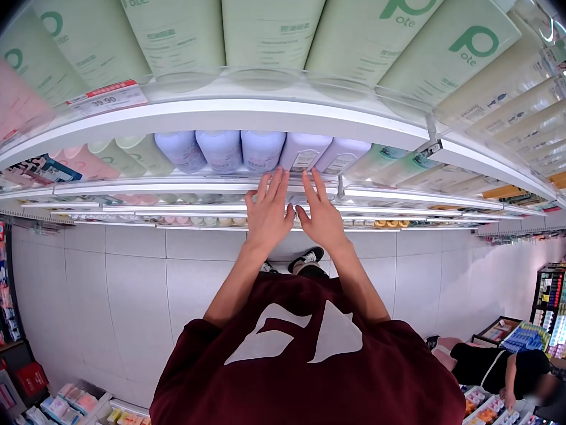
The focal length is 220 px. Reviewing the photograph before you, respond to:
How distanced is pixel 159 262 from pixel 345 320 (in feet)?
4.87

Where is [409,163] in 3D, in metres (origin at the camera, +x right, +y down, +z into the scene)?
(0.254, -0.101, 0.387)

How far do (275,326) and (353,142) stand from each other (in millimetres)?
324

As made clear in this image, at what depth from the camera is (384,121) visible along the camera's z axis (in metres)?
0.20

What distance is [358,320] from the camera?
1.178ft

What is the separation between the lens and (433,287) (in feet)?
5.36

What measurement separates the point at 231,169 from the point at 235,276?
222mm

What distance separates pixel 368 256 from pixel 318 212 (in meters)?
1.46

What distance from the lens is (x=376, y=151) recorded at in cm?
37.1

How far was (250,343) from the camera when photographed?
0.27 m

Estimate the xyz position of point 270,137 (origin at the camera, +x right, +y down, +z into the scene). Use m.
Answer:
(-0.021, -0.122, 0.344)

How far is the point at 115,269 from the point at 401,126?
1.86 meters

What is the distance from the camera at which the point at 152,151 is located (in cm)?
36.8

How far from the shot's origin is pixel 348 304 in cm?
41.4

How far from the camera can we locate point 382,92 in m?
0.20

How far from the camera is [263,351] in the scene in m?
0.24

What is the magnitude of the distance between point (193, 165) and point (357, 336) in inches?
17.12

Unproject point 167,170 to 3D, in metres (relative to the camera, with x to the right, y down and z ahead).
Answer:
(-0.279, -0.104, 0.481)
